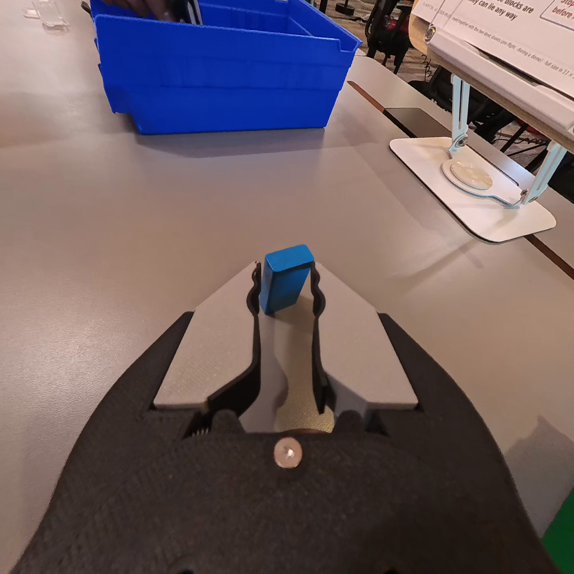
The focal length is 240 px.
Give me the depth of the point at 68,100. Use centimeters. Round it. roughly 30 cm
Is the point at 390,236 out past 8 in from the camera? yes
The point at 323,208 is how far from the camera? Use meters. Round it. roughly 0.28 m
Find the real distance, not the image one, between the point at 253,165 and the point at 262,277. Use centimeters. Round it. roughly 19 cm
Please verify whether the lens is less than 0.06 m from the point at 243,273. no
